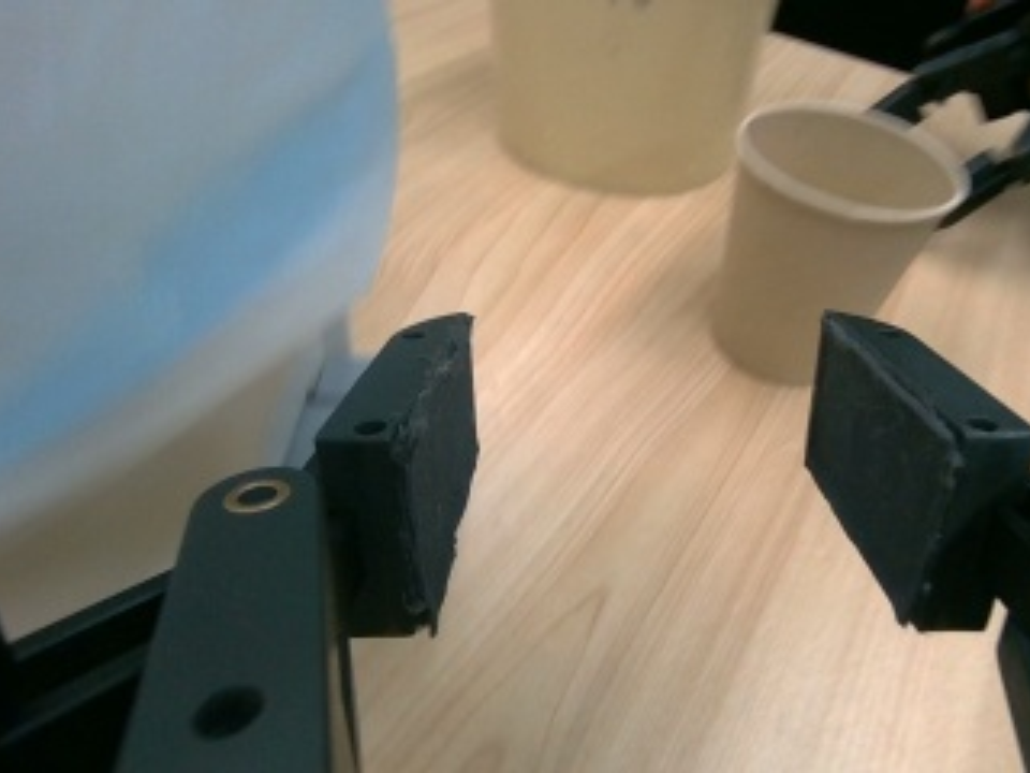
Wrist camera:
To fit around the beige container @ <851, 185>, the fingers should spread 6.3 cm.
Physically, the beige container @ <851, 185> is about 9.8 cm in length.
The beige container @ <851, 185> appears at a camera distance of 25.9 cm.
